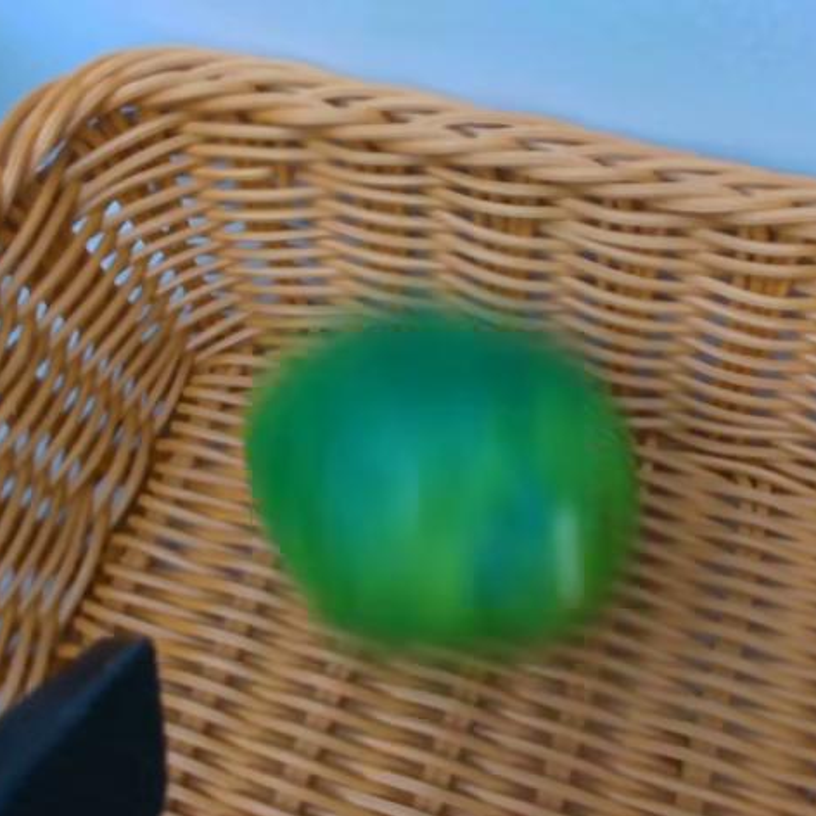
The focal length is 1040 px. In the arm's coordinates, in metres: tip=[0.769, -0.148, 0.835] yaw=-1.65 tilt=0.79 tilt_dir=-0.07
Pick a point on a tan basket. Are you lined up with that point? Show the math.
Tan basket: at (806, 344)
Where the gripper would land if lowered vertically: (499, 758)
Offset right in the picture: about 0.059 m
Offset up in the picture: about 0.073 m
Picture right, in the arm's axes = (cos(yaw), sin(yaw)) = (cos(-1.65), sin(-1.65)) = (-0.079, -0.997)
Picture up, in the arm's axes = (-sin(yaw), cos(yaw)) = (0.997, -0.079)
Move = offset right * picture right + offset up * picture up = 0.059 * (-0.079, -0.997) + 0.073 * (0.997, -0.079) = (0.068, -0.065) m
Target = tip + move = (0.769, -0.148) + (0.068, -0.065) = (0.837, -0.213) m
Distance to move = sqrt(0.068^2 + (-0.065)^2) = 0.094 m
Lined up (within 0.02 m)? 0.094 >= 0.02, so no
